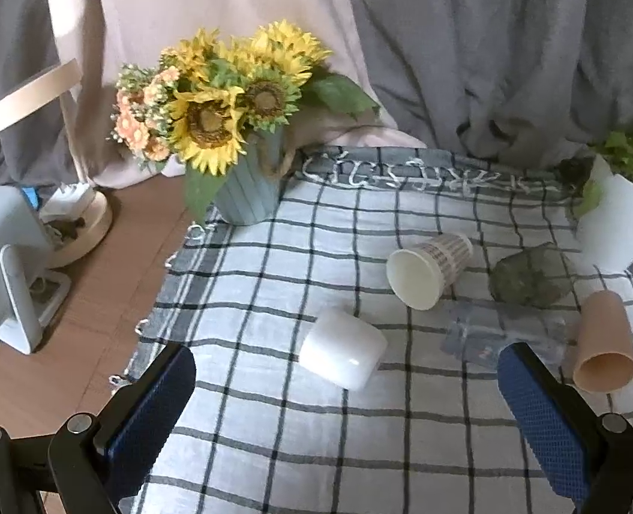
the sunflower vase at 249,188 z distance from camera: 48.7 centimeters
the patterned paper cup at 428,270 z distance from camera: 37.3 centimeters
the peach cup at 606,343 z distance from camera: 27.7 centimeters
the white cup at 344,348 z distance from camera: 31.9 centimeters
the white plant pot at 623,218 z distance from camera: 35.5 centimeters
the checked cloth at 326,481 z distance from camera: 28.5 centimeters
